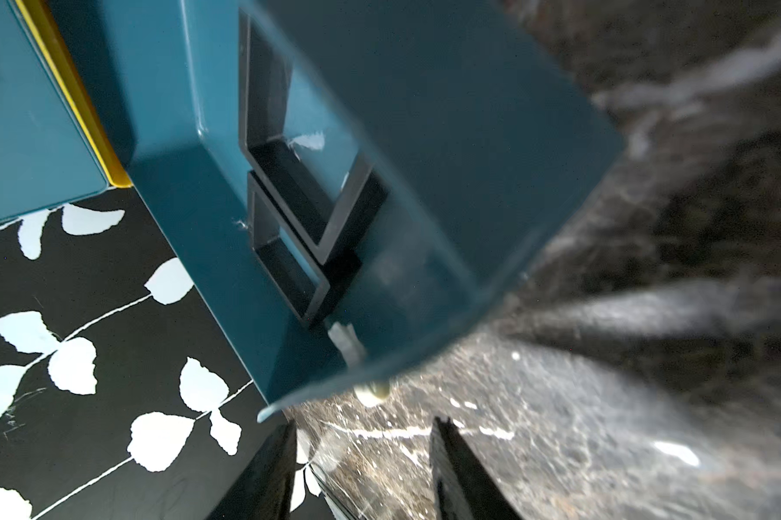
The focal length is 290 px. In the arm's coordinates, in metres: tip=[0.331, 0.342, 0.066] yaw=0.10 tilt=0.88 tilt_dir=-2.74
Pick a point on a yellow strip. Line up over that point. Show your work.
Yellow strip: pixel (70, 89)
Spot straight below the gripper: (454, 344)
Offset right in the image ~ -0.182 m
Offset up in the image ~ 0.072 m
Image right, in the arm's axes = (cos(yaw), sin(yaw)) = (cos(0.10), sin(0.10)) = (0.995, 0.100)
Image up, in the arm's axes = (-sin(yaw), cos(yaw)) = (-0.100, 0.995)
Move = offset right * image right + offset up * image up = -0.182 * (0.995, 0.100) + 0.072 * (-0.100, 0.995) = (-0.188, 0.053) m
New position = tip + move = (0.331, 0.342) + (-0.188, 0.053) = (0.143, 0.395) m
Distance to move = sqrt((-0.188)**2 + 0.053**2) = 0.195 m
Lined up before moving (within 0.02 m)? 0.195 >= 0.02, so no
